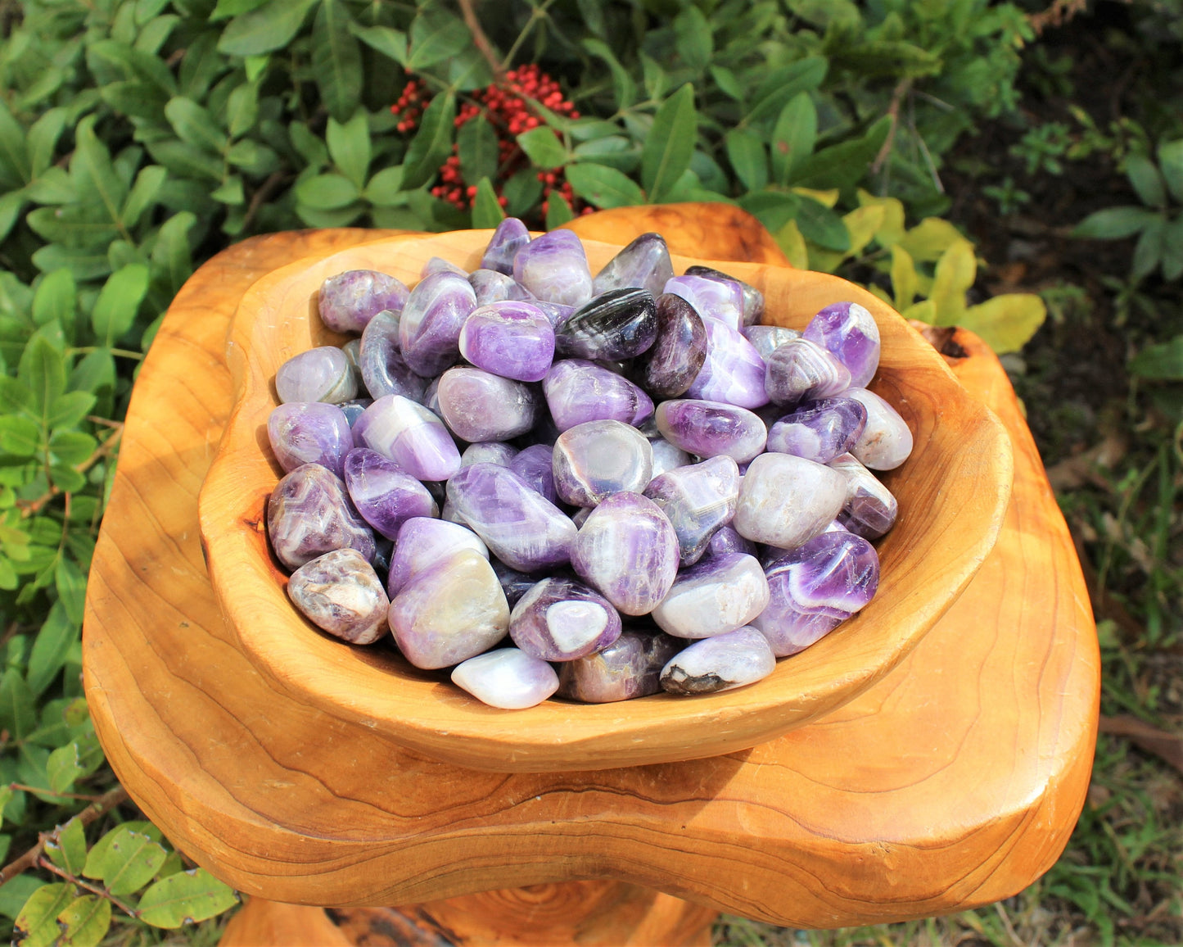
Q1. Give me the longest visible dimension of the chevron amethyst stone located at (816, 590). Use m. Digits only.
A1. 0.039

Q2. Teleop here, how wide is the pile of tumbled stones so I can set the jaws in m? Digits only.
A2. 0.184

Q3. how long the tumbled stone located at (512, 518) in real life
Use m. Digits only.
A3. 0.041

